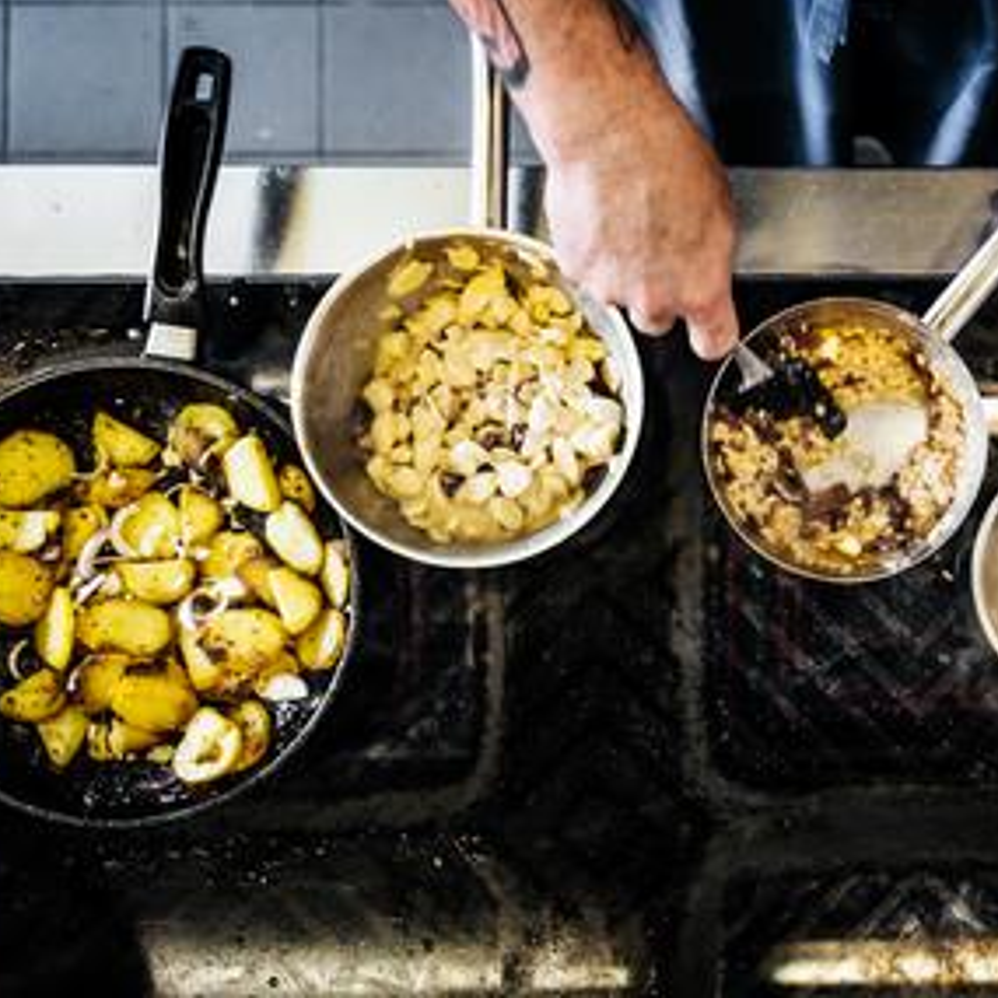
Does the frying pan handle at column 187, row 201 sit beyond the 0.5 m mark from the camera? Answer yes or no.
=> Yes.
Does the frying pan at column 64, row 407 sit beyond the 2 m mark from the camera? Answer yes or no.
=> No.
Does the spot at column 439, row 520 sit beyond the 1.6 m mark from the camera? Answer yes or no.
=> No.
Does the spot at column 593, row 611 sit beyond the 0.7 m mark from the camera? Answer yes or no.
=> Yes.
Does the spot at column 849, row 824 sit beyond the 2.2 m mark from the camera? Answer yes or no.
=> No.
